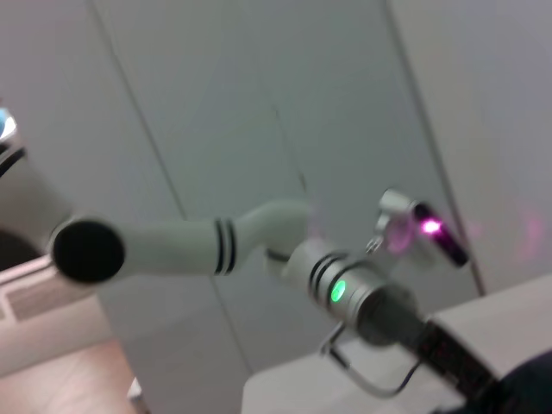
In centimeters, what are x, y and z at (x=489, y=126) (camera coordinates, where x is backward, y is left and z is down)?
(-98.4, -38.8, -15.5)

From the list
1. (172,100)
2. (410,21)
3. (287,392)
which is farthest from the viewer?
(172,100)

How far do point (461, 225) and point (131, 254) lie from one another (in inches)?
45.30

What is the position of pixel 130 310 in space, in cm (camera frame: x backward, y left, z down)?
(-162.2, 46.7, 31.5)

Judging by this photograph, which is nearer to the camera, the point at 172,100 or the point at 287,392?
the point at 287,392

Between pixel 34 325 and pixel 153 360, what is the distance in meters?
3.435

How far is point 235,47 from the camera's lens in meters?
1.421

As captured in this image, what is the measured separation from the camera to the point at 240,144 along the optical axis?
1482 mm

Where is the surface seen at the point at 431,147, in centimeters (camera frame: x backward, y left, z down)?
(-142.2, -40.6, -16.8)

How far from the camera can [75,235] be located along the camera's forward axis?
0.460 meters

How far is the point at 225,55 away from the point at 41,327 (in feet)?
12.876

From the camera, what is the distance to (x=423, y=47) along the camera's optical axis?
1.216 metres

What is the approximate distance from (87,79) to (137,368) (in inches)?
35.36

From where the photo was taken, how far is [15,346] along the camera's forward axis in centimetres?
423.3

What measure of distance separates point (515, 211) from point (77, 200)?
118.6 centimetres

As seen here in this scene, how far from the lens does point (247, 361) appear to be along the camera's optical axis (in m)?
1.623

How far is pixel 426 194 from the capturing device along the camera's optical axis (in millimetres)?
1449

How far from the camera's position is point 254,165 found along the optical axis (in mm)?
1492

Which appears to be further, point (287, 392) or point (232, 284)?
point (232, 284)

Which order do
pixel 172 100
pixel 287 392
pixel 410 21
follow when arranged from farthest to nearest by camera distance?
pixel 172 100, pixel 410 21, pixel 287 392

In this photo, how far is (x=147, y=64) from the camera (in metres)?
1.449

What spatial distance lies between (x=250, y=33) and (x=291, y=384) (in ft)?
3.201

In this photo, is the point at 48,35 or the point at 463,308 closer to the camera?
the point at 463,308
